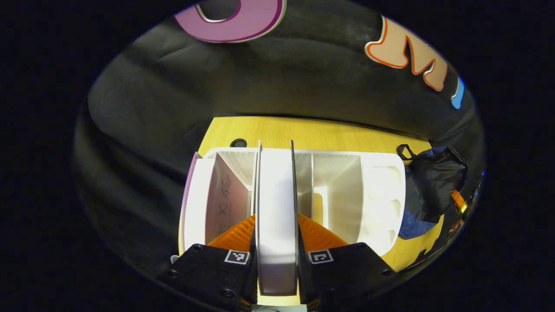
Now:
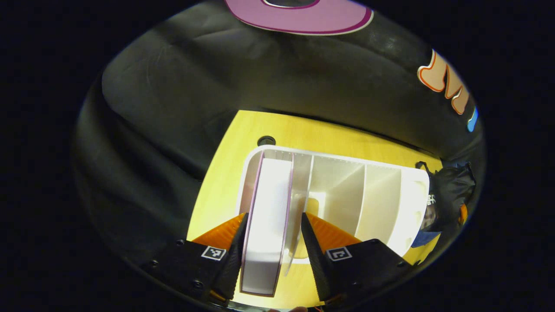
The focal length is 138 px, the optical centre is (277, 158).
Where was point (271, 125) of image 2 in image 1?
[243, 127]
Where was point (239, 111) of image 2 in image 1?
[214, 118]
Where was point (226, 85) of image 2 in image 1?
[197, 96]
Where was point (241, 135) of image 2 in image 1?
[216, 141]
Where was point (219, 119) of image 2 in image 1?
[196, 128]
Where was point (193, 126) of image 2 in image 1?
[174, 137]
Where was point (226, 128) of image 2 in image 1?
[204, 136]
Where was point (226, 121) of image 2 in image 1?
[203, 130]
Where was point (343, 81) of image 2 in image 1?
[297, 76]
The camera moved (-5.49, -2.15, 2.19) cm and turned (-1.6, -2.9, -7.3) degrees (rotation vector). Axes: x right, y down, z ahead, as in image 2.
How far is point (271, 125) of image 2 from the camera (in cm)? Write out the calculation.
Match in image 1: (243, 127)
Lens distortion: too large to triangulate
Estimated depth: about 41.0 cm
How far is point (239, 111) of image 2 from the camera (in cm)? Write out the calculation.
Match in image 1: (214, 118)
Lens distortion: too large to triangulate
Estimated depth: about 42.6 cm
